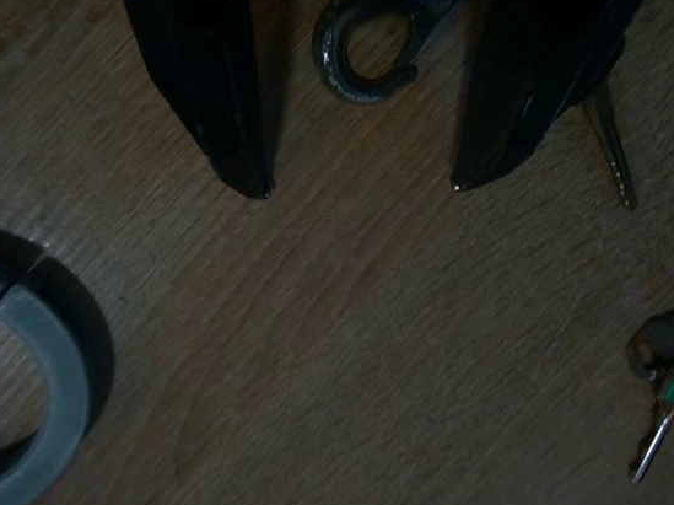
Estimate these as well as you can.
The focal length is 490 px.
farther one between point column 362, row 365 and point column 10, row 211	Point column 362, row 365
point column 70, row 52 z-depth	0.095 metres
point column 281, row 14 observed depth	0.103 metres
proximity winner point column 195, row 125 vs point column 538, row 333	Point column 195, row 125
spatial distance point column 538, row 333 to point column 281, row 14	0.116 metres
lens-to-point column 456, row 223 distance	0.131 metres
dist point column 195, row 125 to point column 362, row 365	0.081 metres
